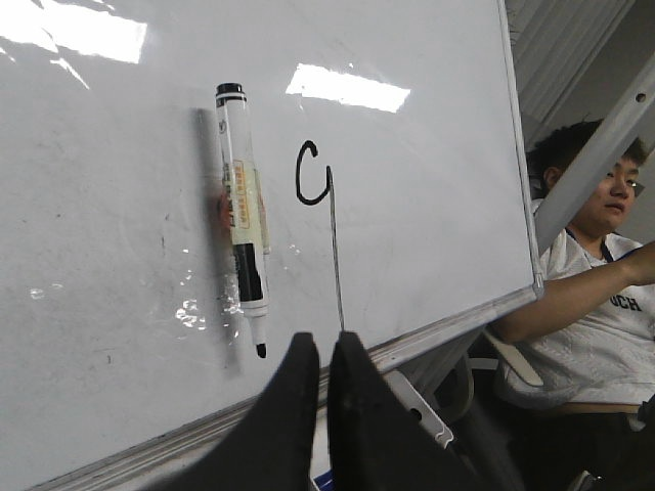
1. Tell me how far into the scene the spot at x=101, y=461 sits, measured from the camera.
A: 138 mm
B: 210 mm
B
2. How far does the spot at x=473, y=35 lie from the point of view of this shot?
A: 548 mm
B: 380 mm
A
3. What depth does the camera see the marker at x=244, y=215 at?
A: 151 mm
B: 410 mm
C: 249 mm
C
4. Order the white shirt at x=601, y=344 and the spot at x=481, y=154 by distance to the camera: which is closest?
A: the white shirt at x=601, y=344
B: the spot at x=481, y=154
B
